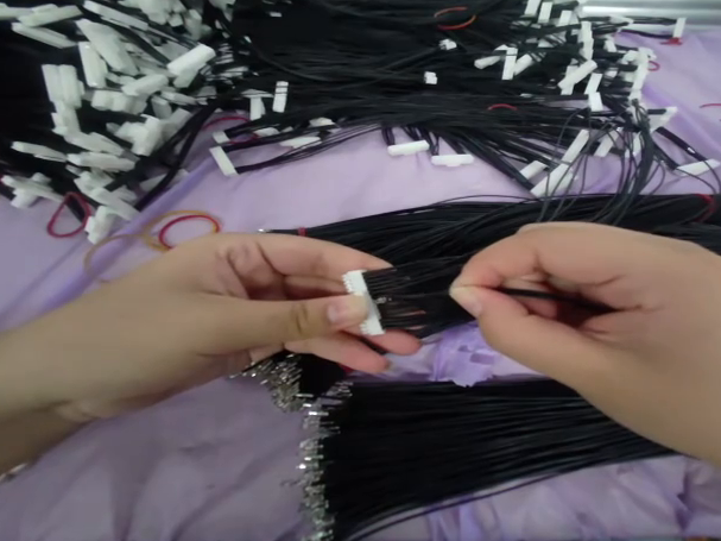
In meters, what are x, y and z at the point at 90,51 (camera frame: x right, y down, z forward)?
(-0.163, -0.179, 0.238)

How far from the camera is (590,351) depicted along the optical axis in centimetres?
10.0

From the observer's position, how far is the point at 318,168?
28.1 cm

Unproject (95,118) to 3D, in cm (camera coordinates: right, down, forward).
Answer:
(-17.8, -13.8, 27.0)

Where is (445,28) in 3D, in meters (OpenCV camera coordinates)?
(0.075, -0.288, 0.303)

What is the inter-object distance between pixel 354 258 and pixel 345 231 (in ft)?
0.230

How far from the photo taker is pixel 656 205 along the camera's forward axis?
0.186m

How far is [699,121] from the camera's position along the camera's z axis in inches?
10.74

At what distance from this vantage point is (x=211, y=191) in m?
0.274

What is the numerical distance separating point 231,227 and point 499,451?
0.219 meters

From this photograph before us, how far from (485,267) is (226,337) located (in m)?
0.085

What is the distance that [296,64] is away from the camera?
0.988ft

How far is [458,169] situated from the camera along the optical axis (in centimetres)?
26.9

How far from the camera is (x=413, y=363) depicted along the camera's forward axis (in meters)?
0.194

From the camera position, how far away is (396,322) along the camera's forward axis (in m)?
0.147
